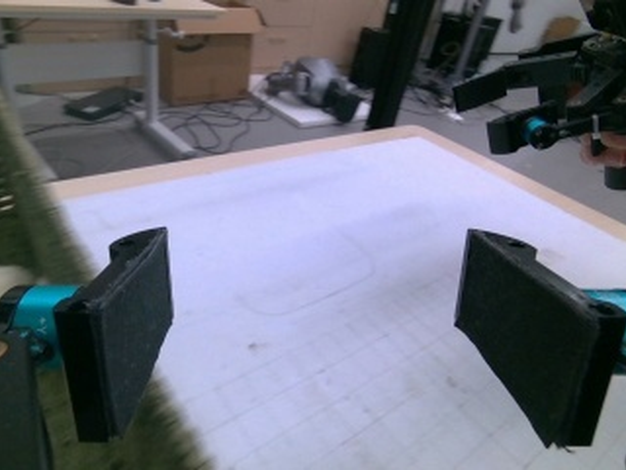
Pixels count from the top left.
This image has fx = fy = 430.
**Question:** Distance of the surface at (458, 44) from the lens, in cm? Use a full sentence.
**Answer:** Relative to the camera, the surface at (458, 44) sits at a depth of 347 centimetres.

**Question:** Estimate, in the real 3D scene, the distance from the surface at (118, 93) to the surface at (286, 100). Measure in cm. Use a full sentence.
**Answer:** In the real scene, the surface at (118, 93) and the surface at (286, 100) are separated by 98 centimetres, point to point.

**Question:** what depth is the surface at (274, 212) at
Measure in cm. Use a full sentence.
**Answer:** The distance between the lens and the surface at (274, 212) is 46 centimetres.

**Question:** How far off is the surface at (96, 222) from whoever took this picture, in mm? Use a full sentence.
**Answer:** The camera is separated from the surface at (96, 222) by 386 millimetres.

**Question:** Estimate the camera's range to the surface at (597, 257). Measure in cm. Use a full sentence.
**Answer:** The surface at (597, 257) lies at roughly 51 centimetres from the camera.

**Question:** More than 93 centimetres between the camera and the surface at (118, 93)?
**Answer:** Yes.

